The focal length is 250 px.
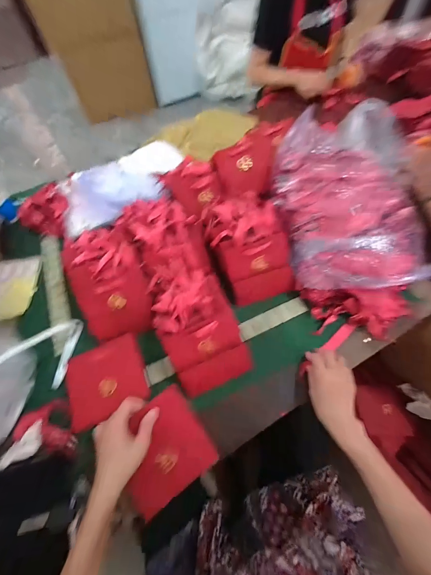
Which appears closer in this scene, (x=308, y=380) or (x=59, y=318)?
(x=308, y=380)

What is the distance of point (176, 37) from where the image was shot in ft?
5.681

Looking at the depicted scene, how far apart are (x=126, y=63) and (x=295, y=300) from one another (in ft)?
8.144

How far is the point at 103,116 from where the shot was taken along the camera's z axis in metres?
2.191

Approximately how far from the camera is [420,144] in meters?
0.677

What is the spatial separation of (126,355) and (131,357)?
0.013 metres

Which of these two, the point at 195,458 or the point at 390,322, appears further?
the point at 390,322

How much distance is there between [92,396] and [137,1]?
7.624 feet

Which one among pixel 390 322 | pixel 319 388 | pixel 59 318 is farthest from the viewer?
pixel 59 318

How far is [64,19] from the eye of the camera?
166.3 centimetres

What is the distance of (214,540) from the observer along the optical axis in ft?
1.409

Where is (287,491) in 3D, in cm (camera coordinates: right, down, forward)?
(14.1, 39.8, 48.8)

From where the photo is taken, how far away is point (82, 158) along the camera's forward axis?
2.141 m

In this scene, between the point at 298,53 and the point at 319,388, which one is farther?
the point at 298,53

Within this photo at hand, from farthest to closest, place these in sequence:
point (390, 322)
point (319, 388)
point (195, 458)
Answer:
point (390, 322), point (319, 388), point (195, 458)

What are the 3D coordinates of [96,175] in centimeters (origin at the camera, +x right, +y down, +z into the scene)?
(-35.0, -33.2, 74.0)

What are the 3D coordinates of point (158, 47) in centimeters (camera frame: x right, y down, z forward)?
(-40.4, -170.3, 177.5)

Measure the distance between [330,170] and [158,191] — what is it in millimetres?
477

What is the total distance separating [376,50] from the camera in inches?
49.83

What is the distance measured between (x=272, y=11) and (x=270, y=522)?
1464 mm

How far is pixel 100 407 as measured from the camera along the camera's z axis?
1.575 ft

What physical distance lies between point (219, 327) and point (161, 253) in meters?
0.210

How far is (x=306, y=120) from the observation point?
0.560 m
